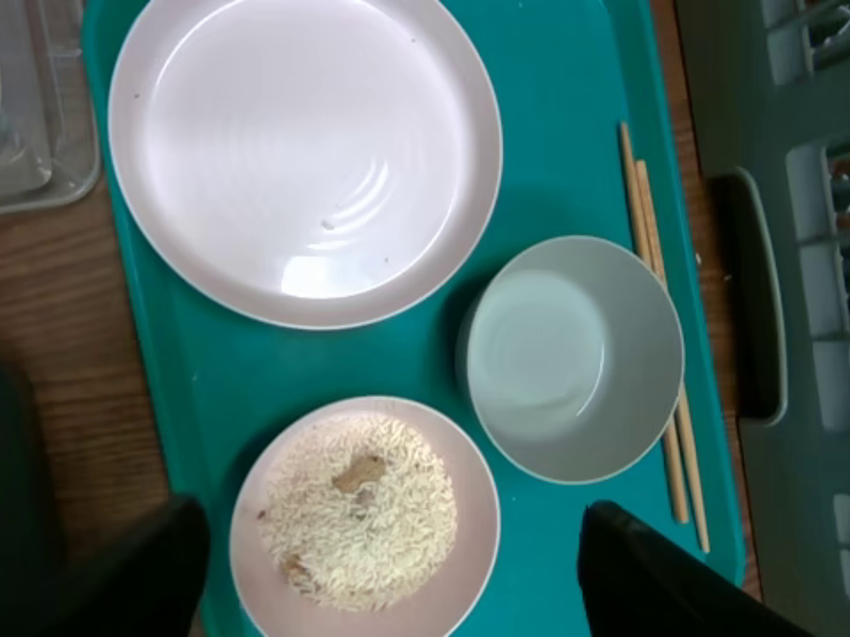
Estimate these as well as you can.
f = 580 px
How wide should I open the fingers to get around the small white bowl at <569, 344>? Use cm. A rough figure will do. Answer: 12
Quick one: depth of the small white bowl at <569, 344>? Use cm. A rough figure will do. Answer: 32
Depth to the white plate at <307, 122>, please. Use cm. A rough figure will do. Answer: 29
